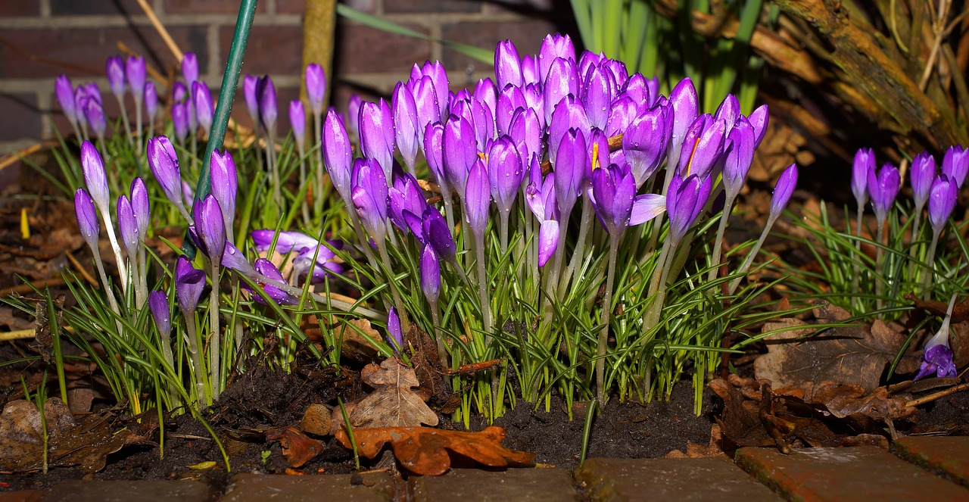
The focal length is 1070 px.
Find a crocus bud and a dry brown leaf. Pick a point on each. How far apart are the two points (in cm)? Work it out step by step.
Crocus bud: pixel (338, 154), depth ≈ 49.4 cm
Dry brown leaf: pixel (437, 447), depth ≈ 46.0 cm
Gap across the image ≈ 13.8 cm
Depth gap = 49.4 − 46.0 = 3.4 cm
Straight-line distance = √(gap across the image² + depth gap²) = √(13.8² + 3.4²) = 14.2 cm
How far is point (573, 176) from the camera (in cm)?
46.2
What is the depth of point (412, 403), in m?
0.49
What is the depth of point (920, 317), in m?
0.59
